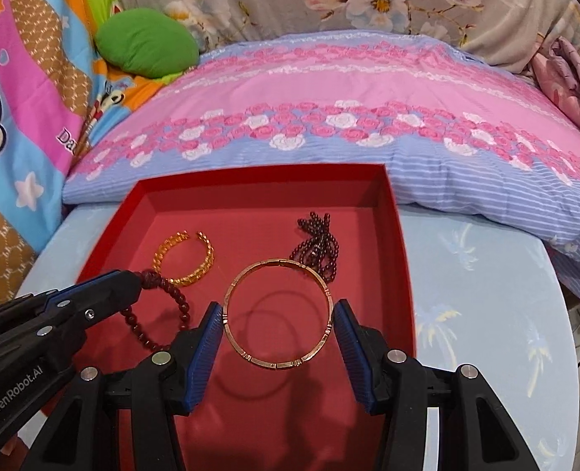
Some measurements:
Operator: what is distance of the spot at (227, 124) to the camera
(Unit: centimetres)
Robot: The camera is 31.5 centimetres from the spot at (227, 124).
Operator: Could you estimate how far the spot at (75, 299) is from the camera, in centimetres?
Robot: 8.3 centimetres, roughly.
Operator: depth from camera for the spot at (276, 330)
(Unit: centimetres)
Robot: 16.7 centimetres from the camera.
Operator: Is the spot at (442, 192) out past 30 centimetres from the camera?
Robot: no
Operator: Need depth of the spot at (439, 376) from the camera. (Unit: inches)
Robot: About 2.7 inches from the camera.
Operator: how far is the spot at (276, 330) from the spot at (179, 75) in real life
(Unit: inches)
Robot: 29.5 inches or so.
